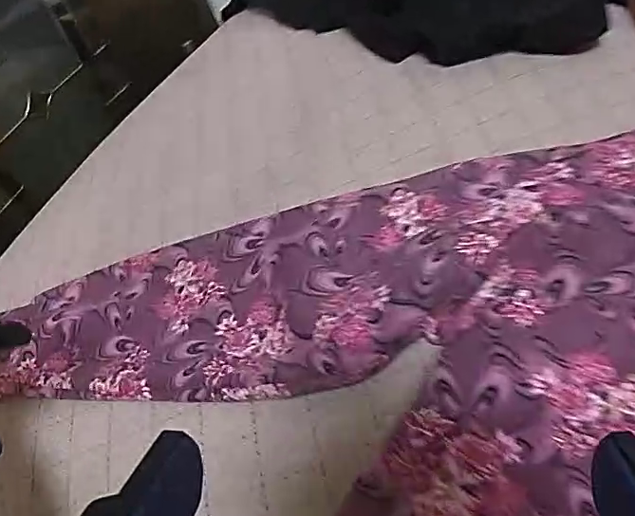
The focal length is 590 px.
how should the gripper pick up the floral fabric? Pinch it gently near an edge and lift slowly so it doesn't bunch up or snag.
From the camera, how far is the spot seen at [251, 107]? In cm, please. 57.8 centimetres
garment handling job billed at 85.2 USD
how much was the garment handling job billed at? It was billed at 85.2 USD.
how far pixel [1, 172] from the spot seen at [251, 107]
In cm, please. 57.8 centimetres
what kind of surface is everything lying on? It's a pale beige surface with a faint grid of stitched-looking lines.
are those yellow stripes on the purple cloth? No, the purple cloth has pink flower clusters and dark swirls, not yellow stripes.
